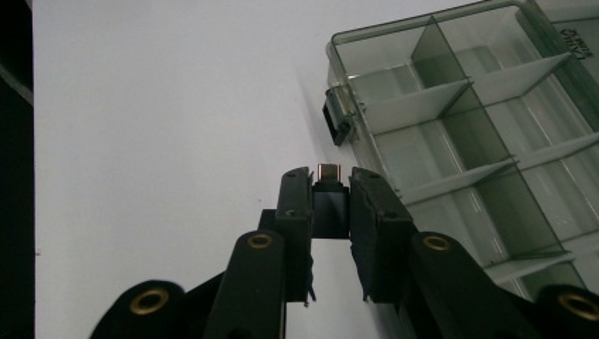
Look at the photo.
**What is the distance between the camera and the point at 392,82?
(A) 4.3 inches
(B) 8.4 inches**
(B) 8.4 inches

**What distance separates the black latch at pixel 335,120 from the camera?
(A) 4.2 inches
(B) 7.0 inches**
(B) 7.0 inches

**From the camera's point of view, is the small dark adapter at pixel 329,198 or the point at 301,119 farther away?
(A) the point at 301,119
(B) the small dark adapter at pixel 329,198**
(A) the point at 301,119

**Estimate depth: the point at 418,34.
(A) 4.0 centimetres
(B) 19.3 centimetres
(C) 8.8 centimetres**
(B) 19.3 centimetres

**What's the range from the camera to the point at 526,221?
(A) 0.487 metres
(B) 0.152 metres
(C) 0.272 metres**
(B) 0.152 metres

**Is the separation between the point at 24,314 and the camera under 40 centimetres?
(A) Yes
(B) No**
(A) Yes

